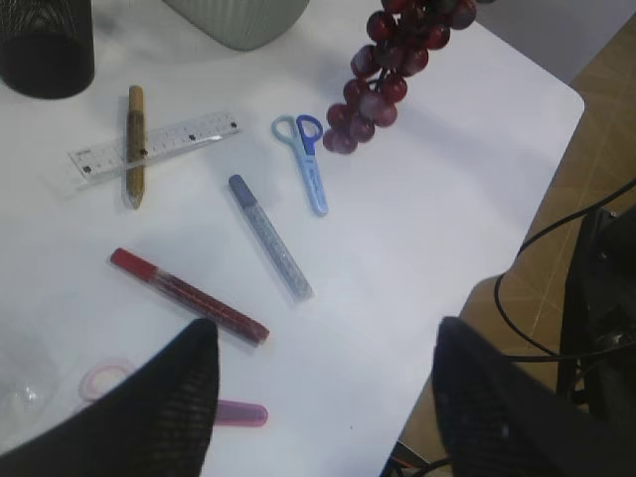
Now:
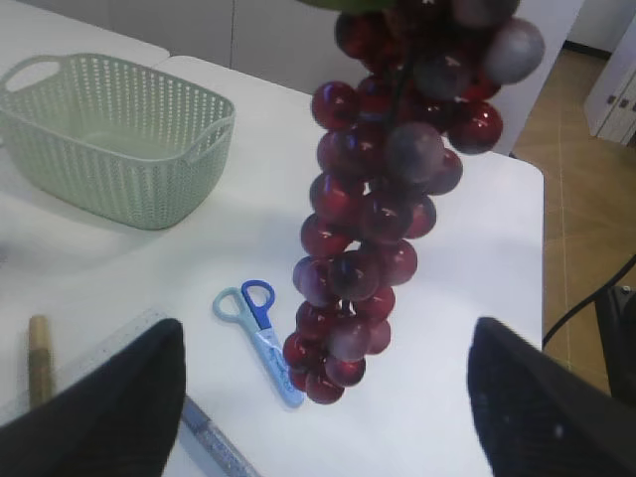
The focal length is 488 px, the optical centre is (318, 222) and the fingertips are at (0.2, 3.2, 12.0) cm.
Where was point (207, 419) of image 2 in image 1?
[254, 200]
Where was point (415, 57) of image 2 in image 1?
out of view
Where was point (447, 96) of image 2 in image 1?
out of view
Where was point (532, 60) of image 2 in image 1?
out of view
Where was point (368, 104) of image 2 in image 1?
out of view
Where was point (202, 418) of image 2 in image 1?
[251, 198]
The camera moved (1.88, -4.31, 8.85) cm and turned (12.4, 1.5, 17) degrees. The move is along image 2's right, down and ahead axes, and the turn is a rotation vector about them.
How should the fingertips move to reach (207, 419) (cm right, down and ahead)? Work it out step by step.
Same point in image 1: (254, 200)
Lens distortion: small
Corrected for the turn = (254, 200) rotated by (-12.4, -1.5, -17) degrees = (252, 327)
Shift in y = 327 - 419 = -92 px
Pixels from centre = 327 - 222 = 105 px
Depth = (focal length * move down - pixels from centre * move ahead) / shift = (488 * (-4.31) - 105 * 8.85) / (-92) = (-2103.28 - 929.25) / (-92) = -3032.53 / (-92) = 33.0 cm
Right of the camera = (x - centre x) * depth / focal length = (207 - 318) * 33.0 / 488 = -7.5 cm
Down from the camera = (y - centre y) * depth / focal length = (419 - 222) * 33.0 / 488 = 13.3 cm
From the fingertips = (right, down, depth) - fingertips = (-7.5, 13.3, 33.0) - (0.2, 3.2, 12.0) = (-7.7, 10.1, 21.0) cm
Would the fingertips close on that exact spot? no
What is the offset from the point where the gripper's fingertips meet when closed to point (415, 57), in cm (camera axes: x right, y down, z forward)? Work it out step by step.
Same point in image 1: out of view, so can't triangulate
Depth ≈ 14.6 cm
Right of the camera = (x - centre x) * depth / focal length = (415 - 318) * 14.6 / 488 = 2.9 cm
Down from the camera = (y - centre y) * depth / focal length = (57 - 222) * 14.6 / 488 = -4.9 cm
From the fingertips = (right, down, depth) - fingertips = (2.9, -4.9, 14.6) - (0.2, 3.2, 12.0) = (2.7, -8.1, 2.6) cm
Would the fingertips close on that exact spot? no
